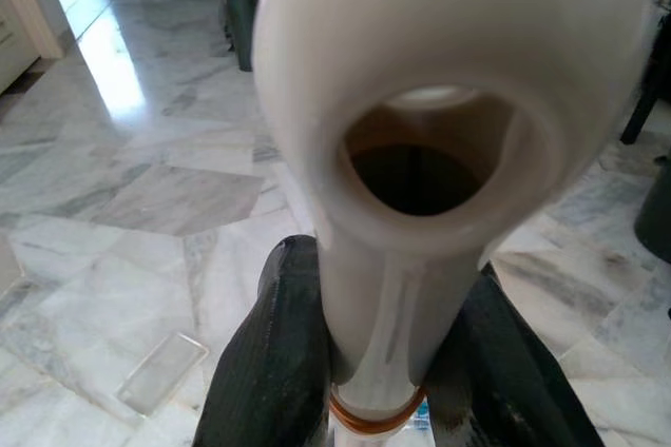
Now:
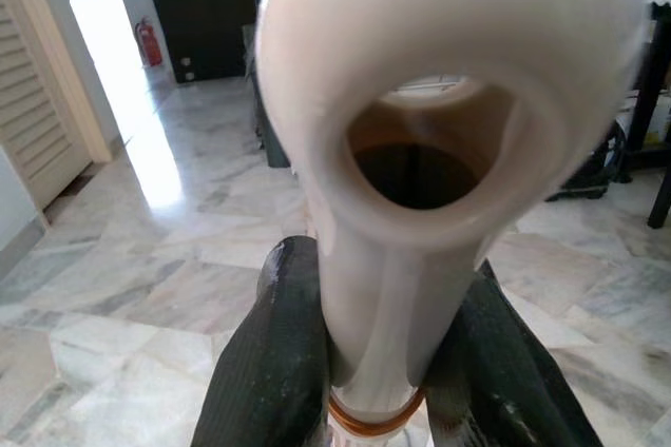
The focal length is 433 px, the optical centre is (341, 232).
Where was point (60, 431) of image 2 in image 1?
[31, 326]
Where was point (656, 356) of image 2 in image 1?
[613, 260]
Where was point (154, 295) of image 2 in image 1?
[120, 198]
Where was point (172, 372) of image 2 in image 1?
[143, 272]
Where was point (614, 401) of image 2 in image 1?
[571, 299]
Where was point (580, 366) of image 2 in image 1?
[544, 269]
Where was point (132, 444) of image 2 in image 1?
[106, 337]
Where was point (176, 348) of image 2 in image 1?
[146, 249]
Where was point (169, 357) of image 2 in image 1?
[139, 258]
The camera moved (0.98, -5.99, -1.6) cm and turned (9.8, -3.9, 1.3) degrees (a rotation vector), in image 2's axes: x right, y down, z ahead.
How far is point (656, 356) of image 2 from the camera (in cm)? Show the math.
Match in image 1: (613, 260)
Lens distortion: small
With the camera's turn undone = (613, 260) rotated by (-9.8, 3.9, -1.3) degrees = (665, 332)
Disparity in y = 332 − 356 = -24 px
Pixels from centre = 332 − 232 = 100 px
Depth = (focal length × move down − pixels from centre × move ahead) / disparity = (433 × (-5.99) − 100 × (-1.6)) / (-24) = (-2593.67 − (-160)) / (-24) = -2433.67 / (-24) = 101.4 cm
